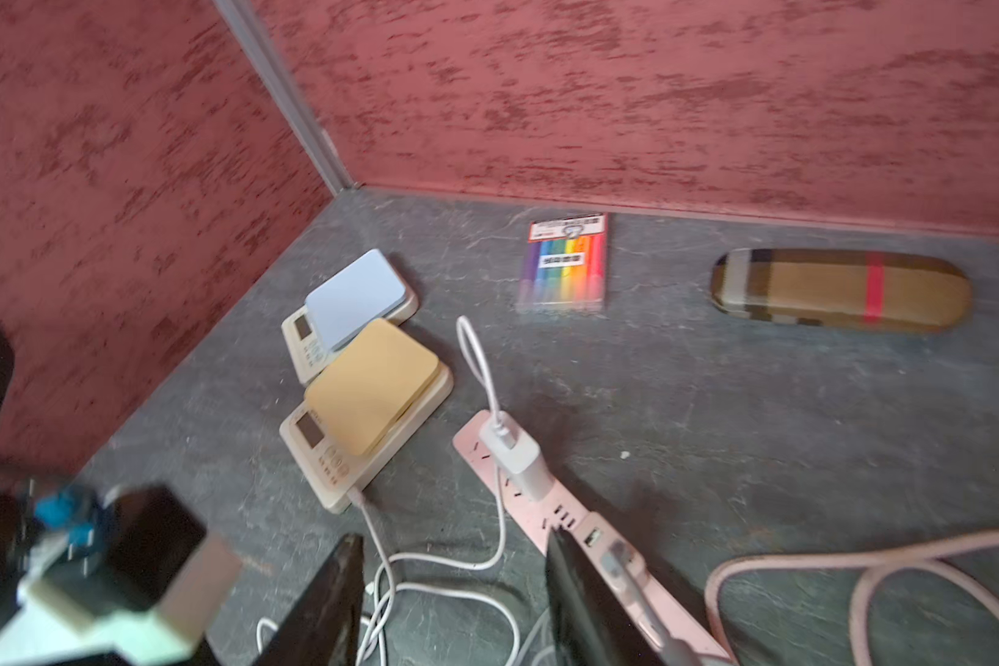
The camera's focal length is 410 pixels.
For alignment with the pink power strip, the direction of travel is right.
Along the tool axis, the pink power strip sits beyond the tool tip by 16 cm.
